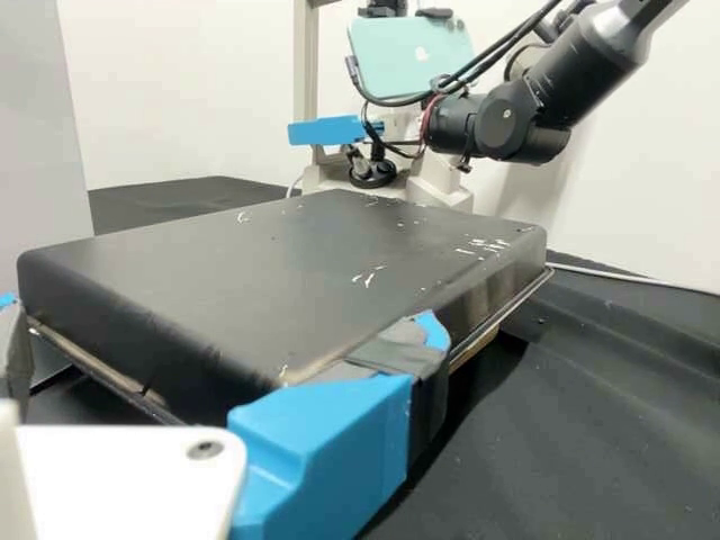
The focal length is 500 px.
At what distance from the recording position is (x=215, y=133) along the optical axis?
3.952 feet

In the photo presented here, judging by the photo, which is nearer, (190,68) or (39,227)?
(39,227)

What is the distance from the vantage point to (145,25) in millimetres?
1043

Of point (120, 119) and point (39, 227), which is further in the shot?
point (120, 119)

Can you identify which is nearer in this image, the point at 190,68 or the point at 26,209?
the point at 26,209

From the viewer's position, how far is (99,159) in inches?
40.92

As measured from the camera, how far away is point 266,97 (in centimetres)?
109.5

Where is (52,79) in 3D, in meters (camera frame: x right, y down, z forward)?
(-0.216, -0.137, 0.362)

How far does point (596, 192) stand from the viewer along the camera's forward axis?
0.75m

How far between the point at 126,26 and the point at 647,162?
0.97m

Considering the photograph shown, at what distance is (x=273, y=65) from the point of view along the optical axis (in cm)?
106.0

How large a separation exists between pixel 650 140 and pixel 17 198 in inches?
28.71

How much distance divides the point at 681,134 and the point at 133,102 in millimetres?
991

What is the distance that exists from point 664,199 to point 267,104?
781 mm

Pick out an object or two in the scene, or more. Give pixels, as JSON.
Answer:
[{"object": "black upturned tray", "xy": [282, 282]}]

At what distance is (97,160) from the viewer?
103.8 cm

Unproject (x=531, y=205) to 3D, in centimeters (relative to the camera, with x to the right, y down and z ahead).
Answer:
(27.7, -10.7, 80.5)

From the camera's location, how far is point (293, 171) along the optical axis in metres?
1.12
